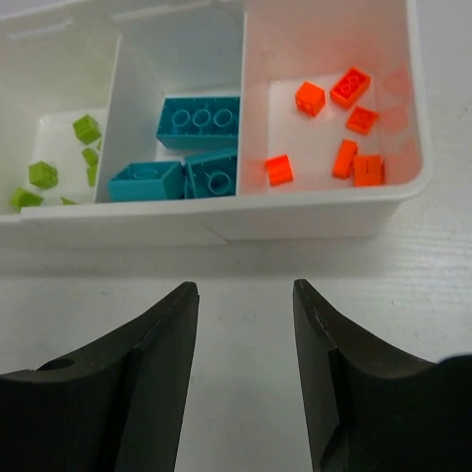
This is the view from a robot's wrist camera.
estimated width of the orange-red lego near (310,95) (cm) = 2.1
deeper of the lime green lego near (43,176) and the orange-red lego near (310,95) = lime green lego
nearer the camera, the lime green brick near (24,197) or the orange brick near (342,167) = orange brick
